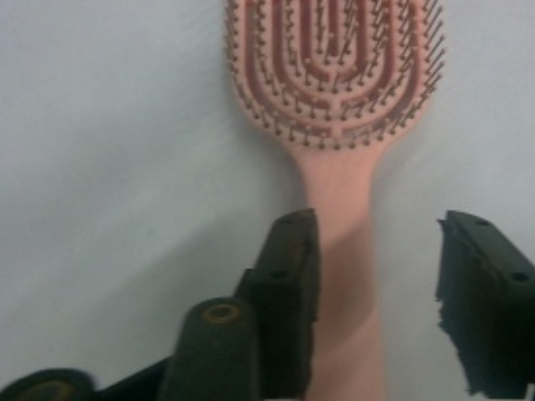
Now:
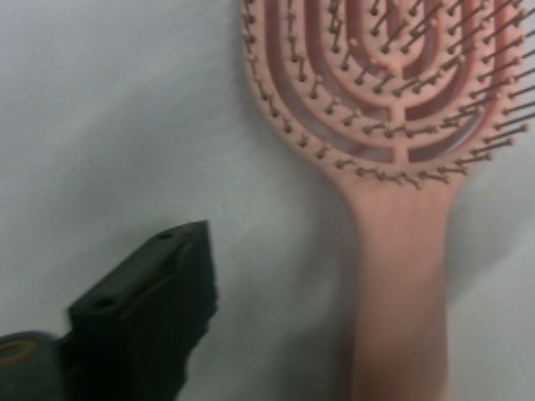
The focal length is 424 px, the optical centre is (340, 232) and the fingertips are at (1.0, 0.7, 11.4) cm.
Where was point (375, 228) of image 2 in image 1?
[315, 183]
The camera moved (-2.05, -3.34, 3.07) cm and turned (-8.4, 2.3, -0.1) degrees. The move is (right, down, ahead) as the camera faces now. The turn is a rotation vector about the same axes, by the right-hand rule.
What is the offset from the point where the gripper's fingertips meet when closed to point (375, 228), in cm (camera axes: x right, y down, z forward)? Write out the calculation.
In image 1: (315, 183)
Lens distortion: small
Corrected for the turn = (315, 183) rotated by (8.4, -2.3, 0.1) degrees = (297, 118)
Shift in y = 118 − 228 = -110 px
Pixels from centre = 118 − 232 = -114 px
Depth = (focal length × move down − pixels from centre × move ahead) / shift = (424 × (-3.34) − (-114) × 3.07) / (-110) = (-1416.16 − (-349.98)) / (-110) = -1066.18 / (-110) = 9.7 cm
Right of the camera = (x − centre x) × depth / focal length = (375 − 340) × 9.7 / 424 = 0.8 cm
Down from the camera = (y − centre y) × depth / focal length = (228 − 232) × 9.7 / 424 = -0.1 cm
From the fingertips = (right, down, depth) − fingertips = (0.8, -0.1, 9.7) − (1.0, 0.7, 11.4) = (-0.2, -0.8, -1.7) cm
Between the fingers? maybe
